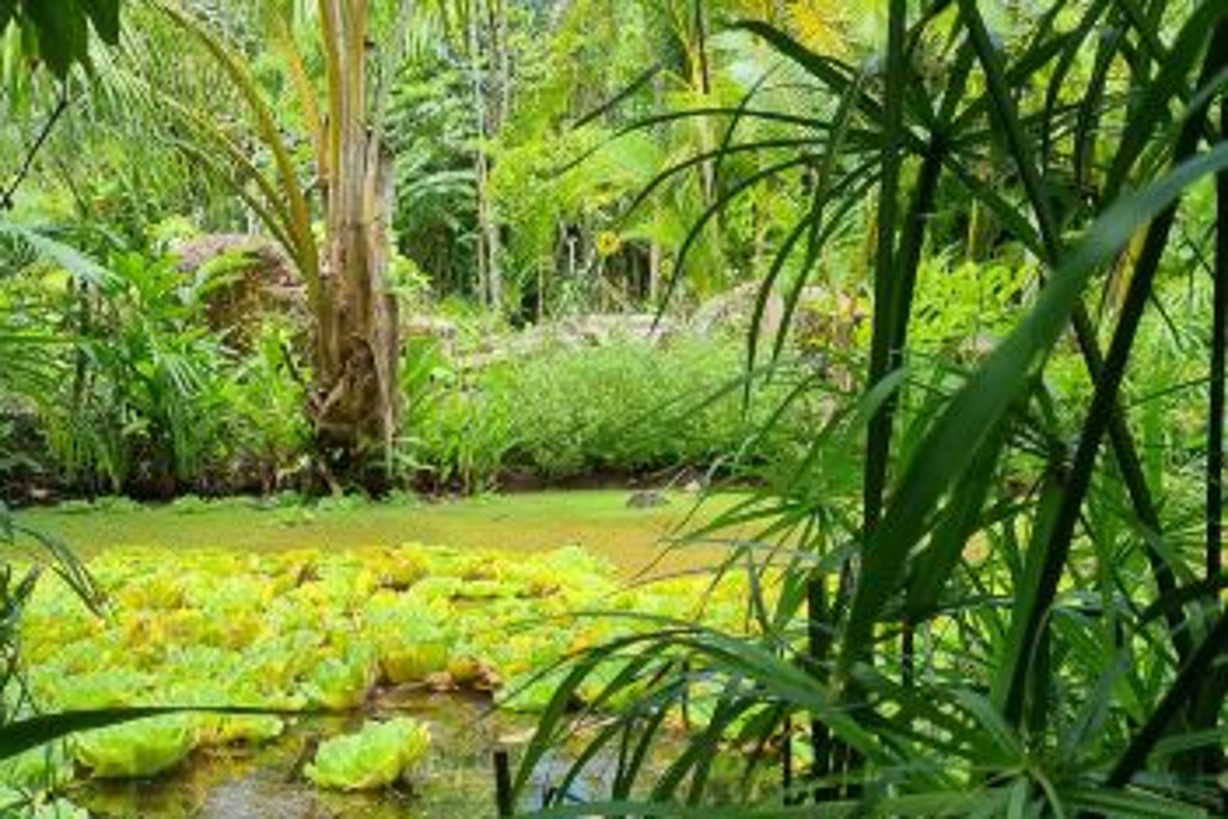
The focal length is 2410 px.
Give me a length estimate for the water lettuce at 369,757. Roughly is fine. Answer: 24 centimetres
